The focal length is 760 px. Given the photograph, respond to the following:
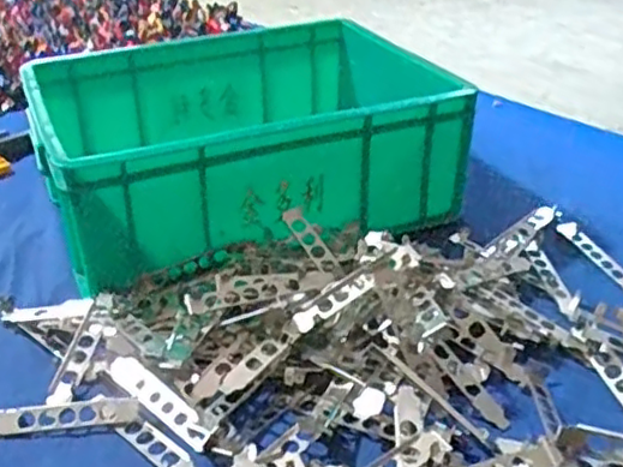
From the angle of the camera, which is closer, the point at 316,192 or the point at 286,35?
the point at 316,192

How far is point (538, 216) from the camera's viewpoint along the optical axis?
79.6 cm

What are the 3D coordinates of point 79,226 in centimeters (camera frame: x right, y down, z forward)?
(-20.2, -0.6, 65.0)

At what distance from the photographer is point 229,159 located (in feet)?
2.18

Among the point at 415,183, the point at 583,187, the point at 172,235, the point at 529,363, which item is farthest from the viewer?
the point at 583,187

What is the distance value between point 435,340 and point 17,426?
317mm

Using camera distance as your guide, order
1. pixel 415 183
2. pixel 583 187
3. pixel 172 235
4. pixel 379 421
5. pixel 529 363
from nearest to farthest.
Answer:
1. pixel 379 421
2. pixel 529 363
3. pixel 172 235
4. pixel 415 183
5. pixel 583 187

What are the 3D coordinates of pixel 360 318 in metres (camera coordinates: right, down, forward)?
(0.039, 0.068, 0.610)

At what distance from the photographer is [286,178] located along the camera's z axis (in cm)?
70.1

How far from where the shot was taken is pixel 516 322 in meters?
0.63

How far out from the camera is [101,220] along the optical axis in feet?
2.11

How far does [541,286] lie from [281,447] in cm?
29.8

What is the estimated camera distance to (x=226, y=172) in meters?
0.67

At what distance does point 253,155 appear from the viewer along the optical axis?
0.67 m

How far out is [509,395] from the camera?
0.57m

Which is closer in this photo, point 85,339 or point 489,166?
point 85,339

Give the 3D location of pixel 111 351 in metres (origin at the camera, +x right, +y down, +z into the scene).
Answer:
(-0.163, 0.096, 0.607)

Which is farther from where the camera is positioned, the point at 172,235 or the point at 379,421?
the point at 172,235

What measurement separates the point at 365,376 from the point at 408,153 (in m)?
0.26

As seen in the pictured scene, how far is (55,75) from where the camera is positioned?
85.3cm

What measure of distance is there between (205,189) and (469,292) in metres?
0.25

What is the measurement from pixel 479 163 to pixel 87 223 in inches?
18.45

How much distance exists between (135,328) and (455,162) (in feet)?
1.17
